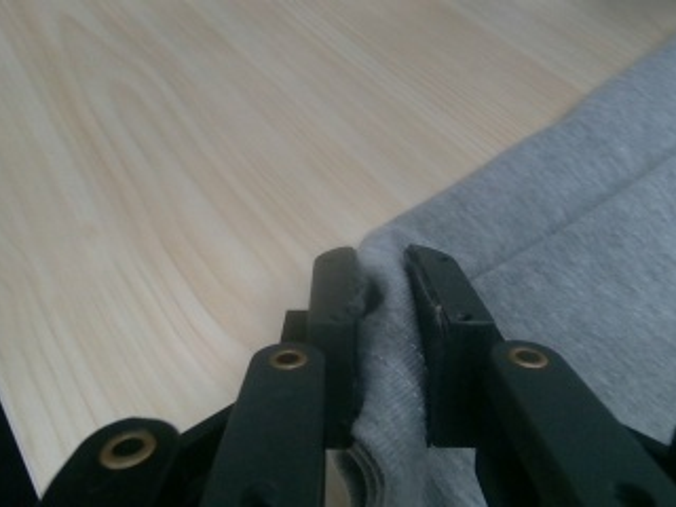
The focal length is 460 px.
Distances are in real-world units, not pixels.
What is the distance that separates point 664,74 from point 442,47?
0.072m

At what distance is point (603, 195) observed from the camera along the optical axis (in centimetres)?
11.3

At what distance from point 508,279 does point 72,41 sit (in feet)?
0.593

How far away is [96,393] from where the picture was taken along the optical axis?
107 mm

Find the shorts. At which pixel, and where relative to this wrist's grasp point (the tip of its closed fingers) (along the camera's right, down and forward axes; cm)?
(630, 212), offset (6.1, -1.6, -0.3)

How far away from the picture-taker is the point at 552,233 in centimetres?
10.6

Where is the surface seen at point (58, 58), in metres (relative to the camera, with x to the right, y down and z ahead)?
(-0.105, -0.073, 0.170)

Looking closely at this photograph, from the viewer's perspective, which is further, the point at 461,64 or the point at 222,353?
the point at 461,64

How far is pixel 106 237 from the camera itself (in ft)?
0.423

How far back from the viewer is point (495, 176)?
0.118 meters

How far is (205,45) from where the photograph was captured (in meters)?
0.170

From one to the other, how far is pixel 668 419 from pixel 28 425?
5.25 inches

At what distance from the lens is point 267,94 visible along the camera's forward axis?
15.6 centimetres

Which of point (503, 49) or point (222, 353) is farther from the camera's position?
point (503, 49)

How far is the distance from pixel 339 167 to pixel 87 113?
0.089 metres

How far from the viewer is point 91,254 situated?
126 mm

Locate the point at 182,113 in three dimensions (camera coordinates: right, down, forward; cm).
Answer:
(-5.2, -4.7, 15.2)

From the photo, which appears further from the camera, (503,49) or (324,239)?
(503,49)
